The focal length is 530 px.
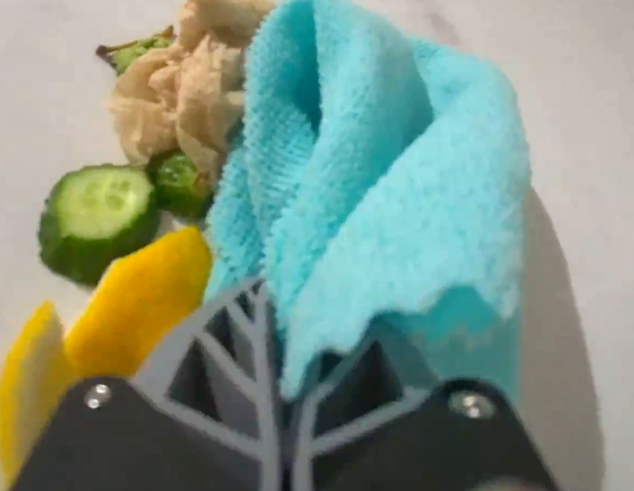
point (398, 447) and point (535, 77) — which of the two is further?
point (535, 77)

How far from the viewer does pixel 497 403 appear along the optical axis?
0.074m

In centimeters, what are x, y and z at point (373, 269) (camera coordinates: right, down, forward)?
(1.0, 0.4, 9.1)

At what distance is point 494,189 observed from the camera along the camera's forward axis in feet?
0.302

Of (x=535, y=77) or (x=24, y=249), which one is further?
(x=535, y=77)

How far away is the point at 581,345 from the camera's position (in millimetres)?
149

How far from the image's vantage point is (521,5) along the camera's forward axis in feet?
0.851

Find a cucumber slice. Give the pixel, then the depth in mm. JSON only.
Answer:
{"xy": [97, 213], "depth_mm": 113}

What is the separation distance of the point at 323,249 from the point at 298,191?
15mm

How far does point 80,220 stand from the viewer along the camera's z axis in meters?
0.111

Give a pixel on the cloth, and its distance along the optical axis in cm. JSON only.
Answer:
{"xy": [364, 167], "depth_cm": 10.3}

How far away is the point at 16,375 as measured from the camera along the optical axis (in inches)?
3.61

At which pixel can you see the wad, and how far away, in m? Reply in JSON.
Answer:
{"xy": [184, 85], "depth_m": 0.122}

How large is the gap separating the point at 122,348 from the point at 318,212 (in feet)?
0.149

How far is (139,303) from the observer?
0.346 feet

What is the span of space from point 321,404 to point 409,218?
0.112 feet

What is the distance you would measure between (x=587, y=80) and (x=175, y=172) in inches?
8.07

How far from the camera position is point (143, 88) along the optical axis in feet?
0.427

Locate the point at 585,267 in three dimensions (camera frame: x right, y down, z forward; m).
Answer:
(0.084, 0.009, 0.166)

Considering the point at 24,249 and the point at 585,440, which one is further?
the point at 585,440
